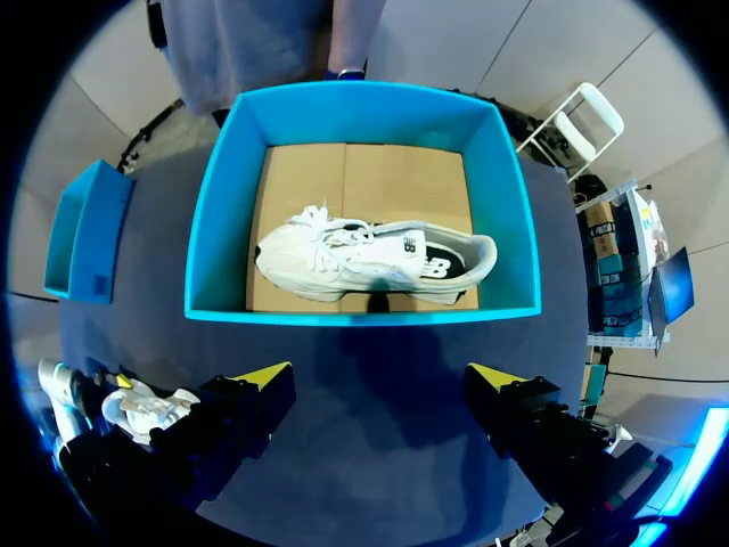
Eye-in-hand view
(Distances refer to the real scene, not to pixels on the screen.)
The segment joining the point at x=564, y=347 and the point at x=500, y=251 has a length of 0.286 m.
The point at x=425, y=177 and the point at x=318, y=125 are 0.196 m apart.
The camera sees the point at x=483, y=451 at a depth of 0.325 m.
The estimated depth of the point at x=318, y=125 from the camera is 0.312 m.
